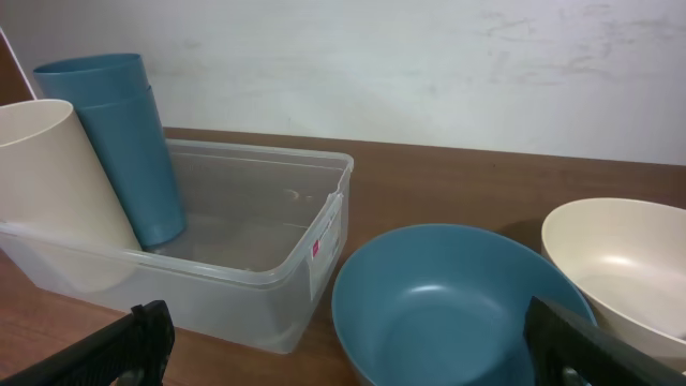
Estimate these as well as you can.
Q1. What is the depth value of point (399, 284) in cm?
A1. Approximately 30.6 cm

Q2. which is deeper point (35, 253) or point (292, 115)
A2. Point (292, 115)

Q3. Depth of point (229, 354) from the viewer in cm?
A3. Approximately 28.0 cm

Q4. distance point (229, 354) and point (35, 253)
[cm]
A4. Approximately 19.1 cm

Q5. What distance is point (199, 52) from the camera at in cm?
A5. Approximately 65.9 cm

